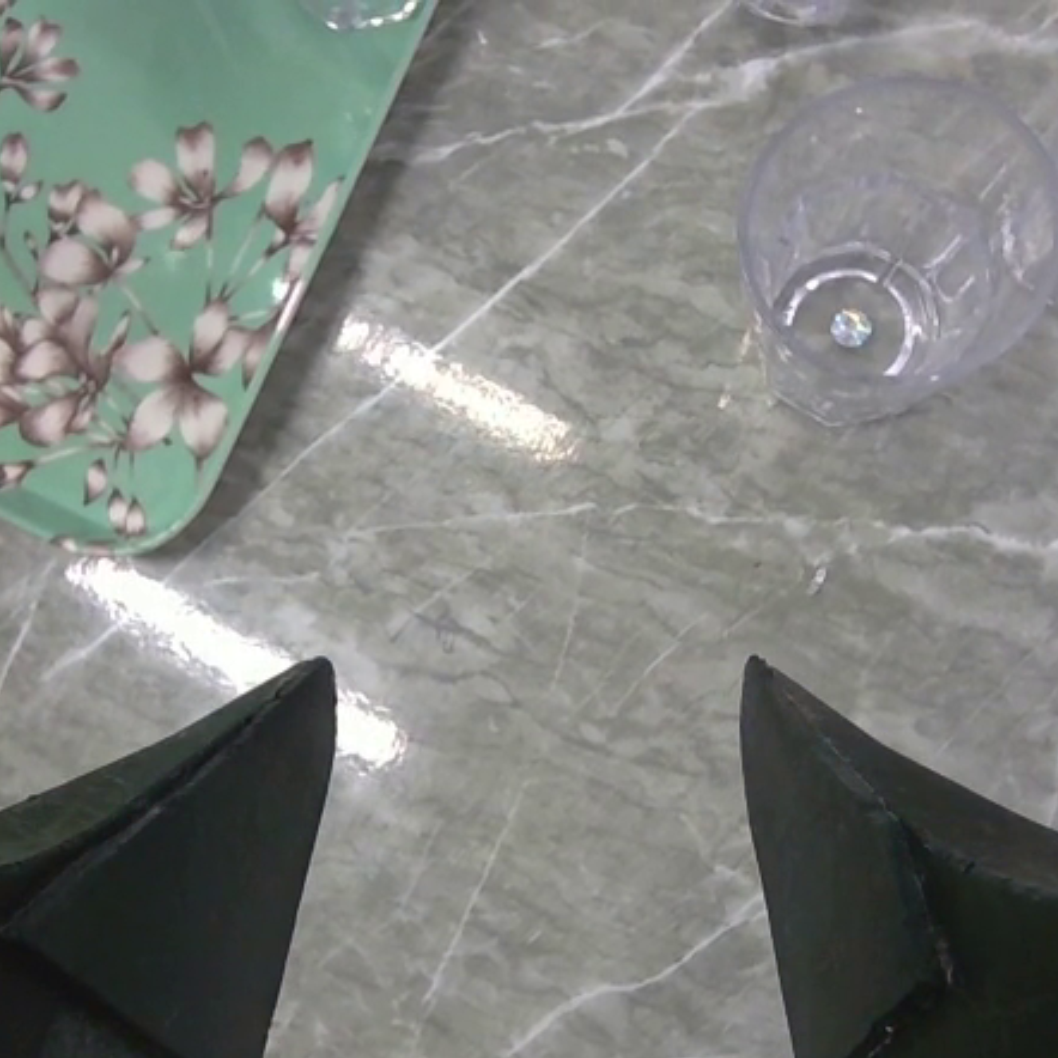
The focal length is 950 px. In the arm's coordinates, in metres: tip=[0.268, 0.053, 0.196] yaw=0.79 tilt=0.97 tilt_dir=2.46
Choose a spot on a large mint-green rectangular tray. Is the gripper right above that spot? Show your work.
Large mint-green rectangular tray: at (61, 209)
Where the gripper would land: (632, 667)
Error right in the image: about -0.228 m
Error up in the image: about 0.181 m
Image right, in the arm's axes = (cos(yaw), sin(yaw)) = (cos(0.79), sin(0.79)) = (0.704, 0.710)
Image up, in the arm's axes = (-sin(yaw), cos(yaw)) = (-0.710, 0.704)
Move = error right * image right + error up * image up = -0.228 * (0.704, 0.710) + 0.181 * (-0.710, 0.704) = (-0.289, -0.034) m
Goal = tip + move = (0.268, 0.053) + (-0.289, -0.034) = (-0.021, 0.019) m
Length of the move = sqrt((-0.289)^2 + (-0.034)^2) = 0.291 m
Lined up (within 0.02 m)? 0.291 >= 0.02, so no
